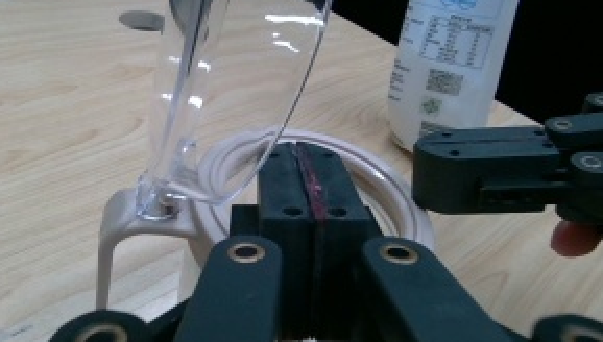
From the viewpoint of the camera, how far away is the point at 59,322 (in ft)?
0.61

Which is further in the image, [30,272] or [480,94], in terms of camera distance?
[480,94]

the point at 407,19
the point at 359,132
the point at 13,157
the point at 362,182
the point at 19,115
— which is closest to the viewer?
the point at 362,182

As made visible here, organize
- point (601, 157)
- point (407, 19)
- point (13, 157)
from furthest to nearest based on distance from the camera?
point (407, 19)
point (13, 157)
point (601, 157)

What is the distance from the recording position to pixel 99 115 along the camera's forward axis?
0.987 ft

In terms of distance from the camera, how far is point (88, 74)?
33.6 centimetres

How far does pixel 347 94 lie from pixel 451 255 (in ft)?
0.61

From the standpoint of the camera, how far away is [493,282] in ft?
0.91

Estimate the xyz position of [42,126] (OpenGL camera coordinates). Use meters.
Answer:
(-0.168, 0.029, -0.277)

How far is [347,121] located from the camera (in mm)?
379

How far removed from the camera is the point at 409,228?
0.15 meters

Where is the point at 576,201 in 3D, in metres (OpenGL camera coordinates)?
(0.080, -0.009, -0.142)

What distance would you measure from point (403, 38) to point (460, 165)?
0.20 metres

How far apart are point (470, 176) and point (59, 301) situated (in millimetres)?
176

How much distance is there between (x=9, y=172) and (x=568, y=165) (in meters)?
0.26

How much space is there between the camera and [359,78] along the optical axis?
0.45 meters

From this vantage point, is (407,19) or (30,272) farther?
(407,19)

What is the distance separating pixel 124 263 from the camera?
0.22m

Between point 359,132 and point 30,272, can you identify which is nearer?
point 30,272

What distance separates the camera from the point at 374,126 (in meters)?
0.39

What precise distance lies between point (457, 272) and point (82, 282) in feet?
0.68

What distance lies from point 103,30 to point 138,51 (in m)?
0.05

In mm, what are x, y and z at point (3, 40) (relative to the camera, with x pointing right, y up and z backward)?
(-243, 107, -340)
